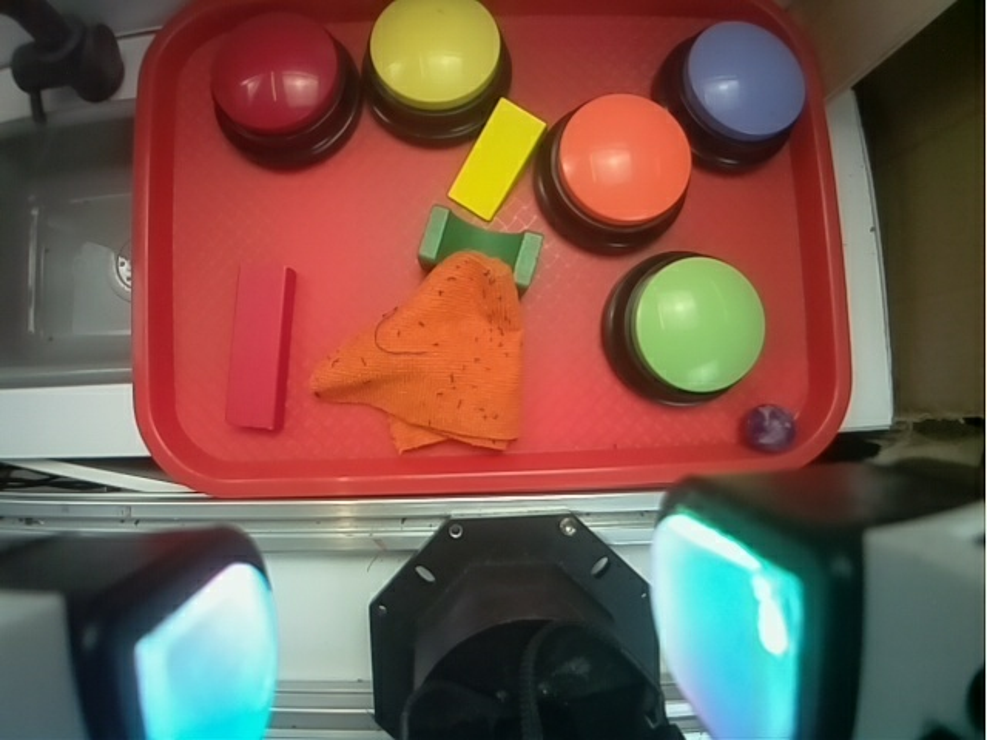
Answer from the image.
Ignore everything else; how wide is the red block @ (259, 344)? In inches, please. 1.2
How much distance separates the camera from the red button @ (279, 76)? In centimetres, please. 26.0
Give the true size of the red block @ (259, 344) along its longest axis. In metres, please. 0.090
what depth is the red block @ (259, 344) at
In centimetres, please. 27.6
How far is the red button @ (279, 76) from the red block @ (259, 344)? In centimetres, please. 14.3
